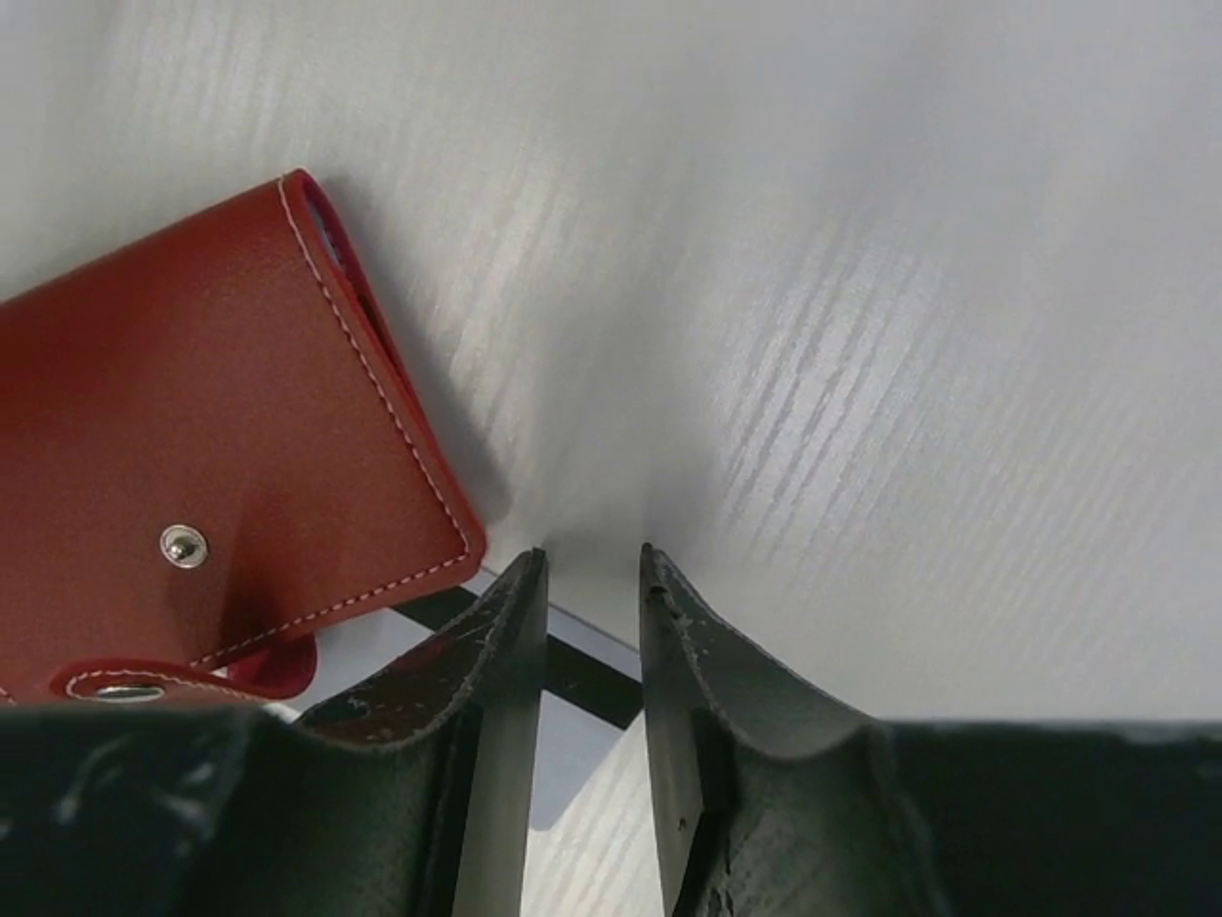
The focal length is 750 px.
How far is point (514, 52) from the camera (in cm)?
12.2
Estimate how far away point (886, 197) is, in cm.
12.7
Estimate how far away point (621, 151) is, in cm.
12.6
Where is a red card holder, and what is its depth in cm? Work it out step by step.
Position in the image: (226, 482)
Edges: (82, 269), (278, 696)
Size in the image = √((278 − 82)² + (696 − 269)²) = 470 px
Actual size ≈ 8.4 cm
Distance = focal length × actual size ÷ size in the image = 750 × 8.4 ÷ 470 = 13.4 cm
